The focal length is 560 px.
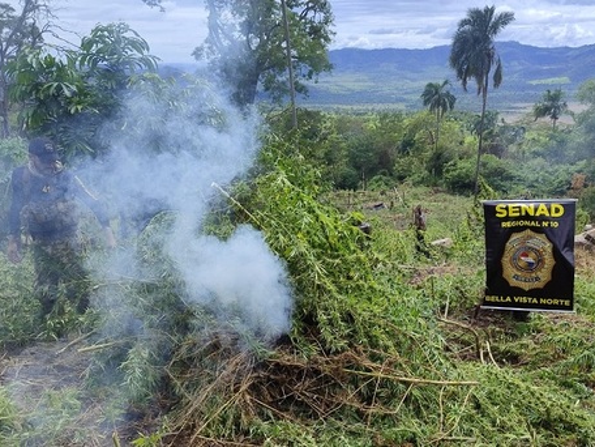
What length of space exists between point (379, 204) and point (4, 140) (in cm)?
1720

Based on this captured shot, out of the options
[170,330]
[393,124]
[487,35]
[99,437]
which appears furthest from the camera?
[393,124]

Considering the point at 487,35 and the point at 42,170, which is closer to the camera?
the point at 42,170

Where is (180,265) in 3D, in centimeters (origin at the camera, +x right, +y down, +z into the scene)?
(-76, 28, 369)

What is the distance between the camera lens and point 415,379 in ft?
11.3

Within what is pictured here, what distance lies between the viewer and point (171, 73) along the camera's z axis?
5.14m

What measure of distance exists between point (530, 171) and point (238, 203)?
29.4 m

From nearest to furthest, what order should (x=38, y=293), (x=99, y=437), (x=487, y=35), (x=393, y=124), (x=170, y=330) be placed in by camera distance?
(x=99, y=437) < (x=170, y=330) < (x=38, y=293) < (x=487, y=35) < (x=393, y=124)

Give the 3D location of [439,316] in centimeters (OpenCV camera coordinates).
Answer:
(125, 83, 492)

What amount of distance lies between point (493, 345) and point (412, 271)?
70.9 inches

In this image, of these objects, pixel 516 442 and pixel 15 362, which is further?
pixel 15 362

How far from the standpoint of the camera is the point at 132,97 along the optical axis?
4.89 meters

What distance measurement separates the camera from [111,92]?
4947mm

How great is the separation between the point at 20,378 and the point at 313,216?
7.07 ft

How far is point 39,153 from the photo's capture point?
4452mm

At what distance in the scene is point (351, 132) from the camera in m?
35.8

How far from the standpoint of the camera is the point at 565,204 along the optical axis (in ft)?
15.7

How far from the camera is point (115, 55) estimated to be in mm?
4934

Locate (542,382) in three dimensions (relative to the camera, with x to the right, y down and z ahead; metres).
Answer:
(1.82, 1.18, 4.10)

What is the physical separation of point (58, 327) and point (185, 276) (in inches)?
47.0

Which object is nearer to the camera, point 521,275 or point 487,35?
point 521,275

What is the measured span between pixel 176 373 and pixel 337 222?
144 centimetres

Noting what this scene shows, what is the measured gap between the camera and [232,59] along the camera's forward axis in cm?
1550
